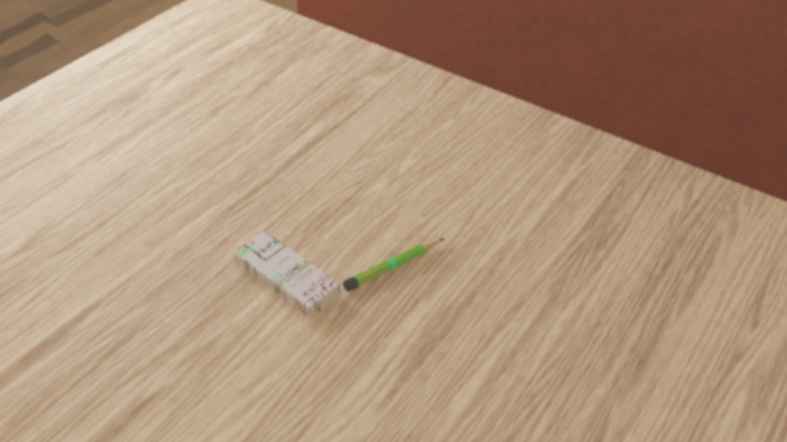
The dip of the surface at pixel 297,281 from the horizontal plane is 0 deg.
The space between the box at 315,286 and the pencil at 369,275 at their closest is 0.2 in.
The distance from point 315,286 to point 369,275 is 1.8 in.
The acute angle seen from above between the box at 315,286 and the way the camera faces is 53 deg.
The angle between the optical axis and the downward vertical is 47 deg.
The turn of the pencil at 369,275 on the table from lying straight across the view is 36 deg.
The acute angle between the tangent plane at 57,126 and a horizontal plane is 0 deg.
